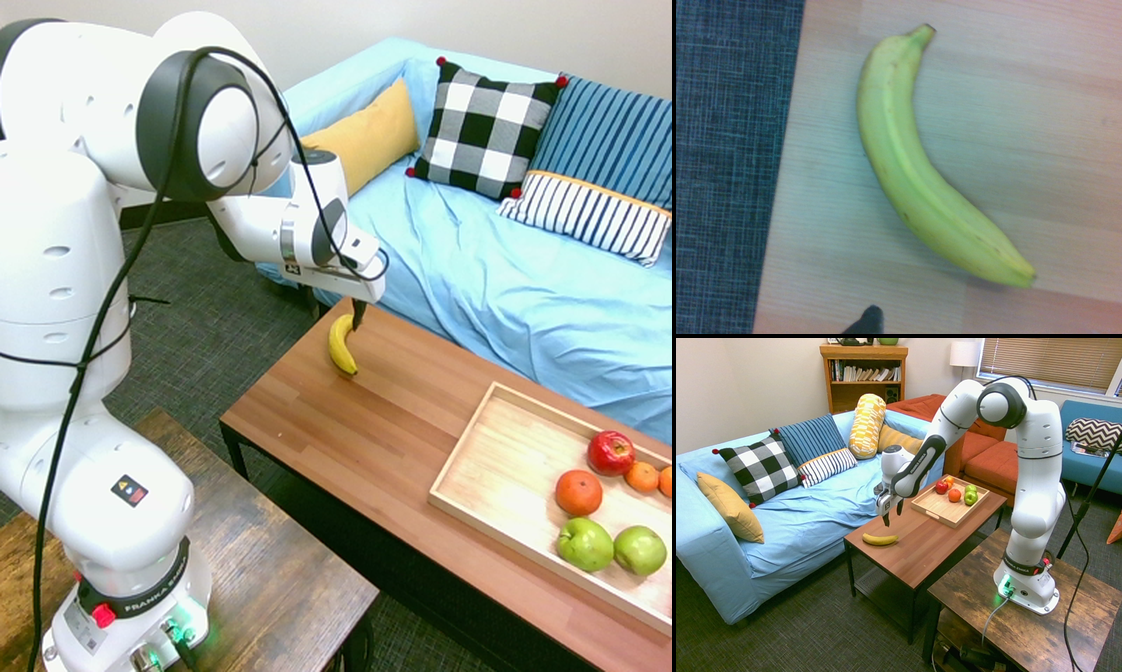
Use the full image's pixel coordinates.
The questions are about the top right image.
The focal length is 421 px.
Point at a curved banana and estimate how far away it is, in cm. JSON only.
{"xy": [920, 181], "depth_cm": 24.6}
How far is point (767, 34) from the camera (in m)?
0.735
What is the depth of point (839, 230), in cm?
27.3
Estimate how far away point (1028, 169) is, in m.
0.278
